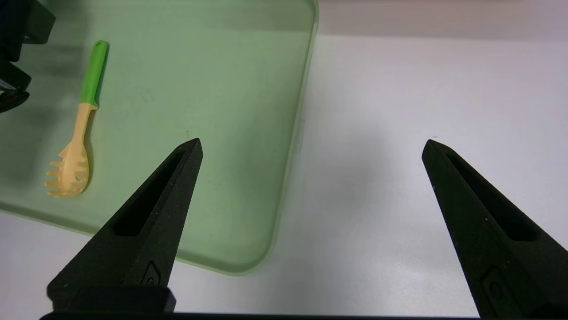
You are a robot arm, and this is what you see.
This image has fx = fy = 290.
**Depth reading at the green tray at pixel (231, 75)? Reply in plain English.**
The distance from the camera to the green tray at pixel (231, 75) is 0.280 m.

